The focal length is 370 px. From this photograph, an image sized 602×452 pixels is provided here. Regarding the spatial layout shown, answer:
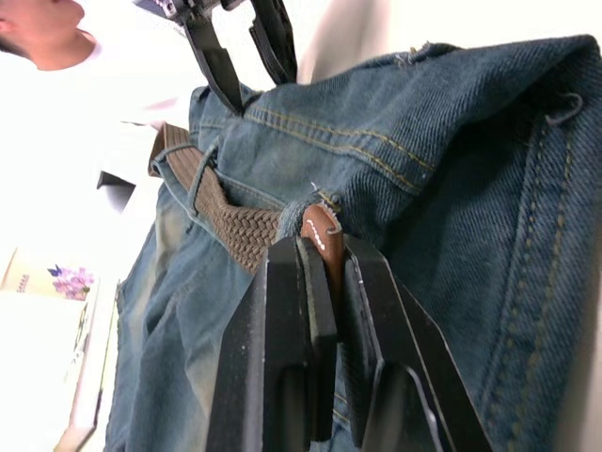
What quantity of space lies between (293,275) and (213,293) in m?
0.175

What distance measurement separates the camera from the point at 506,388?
3.64 inches

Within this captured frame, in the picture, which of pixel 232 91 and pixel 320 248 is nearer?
pixel 320 248

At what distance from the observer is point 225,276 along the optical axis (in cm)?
23.5

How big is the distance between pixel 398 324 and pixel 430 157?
0.060 meters

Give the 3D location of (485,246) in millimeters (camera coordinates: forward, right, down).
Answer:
(106, 55, 6)

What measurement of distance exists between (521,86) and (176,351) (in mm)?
237

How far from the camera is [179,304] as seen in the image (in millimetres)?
248

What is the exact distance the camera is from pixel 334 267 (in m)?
0.078

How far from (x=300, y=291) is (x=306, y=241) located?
1.9 centimetres

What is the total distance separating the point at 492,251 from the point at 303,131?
10.7 cm

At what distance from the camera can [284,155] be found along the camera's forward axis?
18.8 centimetres

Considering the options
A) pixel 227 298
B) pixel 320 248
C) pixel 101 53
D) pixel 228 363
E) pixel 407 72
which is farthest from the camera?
pixel 101 53

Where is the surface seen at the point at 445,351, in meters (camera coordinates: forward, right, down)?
(0.061, 0.025, 0.021)

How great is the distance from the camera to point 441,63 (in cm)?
11.2

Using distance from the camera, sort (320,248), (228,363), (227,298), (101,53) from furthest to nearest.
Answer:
(101,53) → (227,298) → (320,248) → (228,363)

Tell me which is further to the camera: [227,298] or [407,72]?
[227,298]

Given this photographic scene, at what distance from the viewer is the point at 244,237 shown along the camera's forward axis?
0.576ft

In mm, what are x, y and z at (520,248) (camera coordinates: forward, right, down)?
(99, 61, 6)

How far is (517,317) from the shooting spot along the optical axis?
0.095 m

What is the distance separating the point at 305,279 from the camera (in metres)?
0.072

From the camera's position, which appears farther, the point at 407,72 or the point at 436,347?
the point at 407,72

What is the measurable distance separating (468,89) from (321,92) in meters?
0.090
